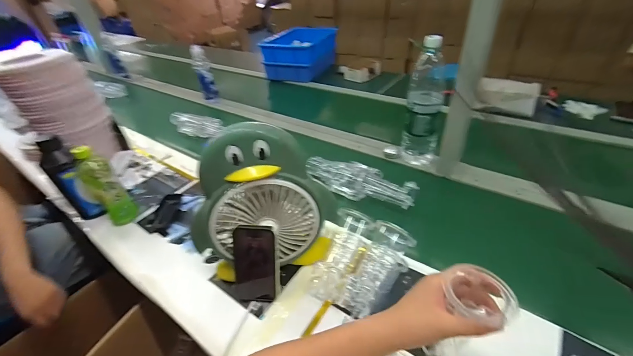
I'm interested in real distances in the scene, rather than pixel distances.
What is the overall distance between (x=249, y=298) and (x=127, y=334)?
36.4 cm

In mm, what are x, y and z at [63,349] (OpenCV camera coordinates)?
(-828, 562, 939)

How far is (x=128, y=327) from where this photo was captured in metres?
0.656

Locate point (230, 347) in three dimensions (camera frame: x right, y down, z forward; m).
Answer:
(-0.138, 0.273, 0.463)

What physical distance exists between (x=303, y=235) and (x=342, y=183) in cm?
22.0

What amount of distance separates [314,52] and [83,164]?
107.0 centimetres

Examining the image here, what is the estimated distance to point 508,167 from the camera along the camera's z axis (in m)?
1.117

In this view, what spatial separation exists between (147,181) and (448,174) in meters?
0.850

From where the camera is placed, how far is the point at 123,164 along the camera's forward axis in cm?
88.9

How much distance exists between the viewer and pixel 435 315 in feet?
0.971

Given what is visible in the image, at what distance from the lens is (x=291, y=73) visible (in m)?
1.395

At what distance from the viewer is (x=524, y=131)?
3.356 ft

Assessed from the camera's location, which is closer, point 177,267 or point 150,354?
point 177,267

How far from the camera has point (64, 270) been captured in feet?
3.044

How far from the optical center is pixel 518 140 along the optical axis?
1051 millimetres

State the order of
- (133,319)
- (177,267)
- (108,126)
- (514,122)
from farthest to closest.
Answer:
1. (514,122)
2. (108,126)
3. (133,319)
4. (177,267)

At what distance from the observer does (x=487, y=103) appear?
1.038m

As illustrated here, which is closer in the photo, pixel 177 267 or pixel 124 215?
pixel 177 267

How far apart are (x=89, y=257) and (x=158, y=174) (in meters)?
0.412

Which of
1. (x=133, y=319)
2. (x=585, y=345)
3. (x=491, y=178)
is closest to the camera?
(x=585, y=345)

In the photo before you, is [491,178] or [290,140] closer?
[290,140]

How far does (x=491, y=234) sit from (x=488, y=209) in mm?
59

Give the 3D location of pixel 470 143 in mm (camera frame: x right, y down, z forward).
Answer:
(671, -153, 1250)
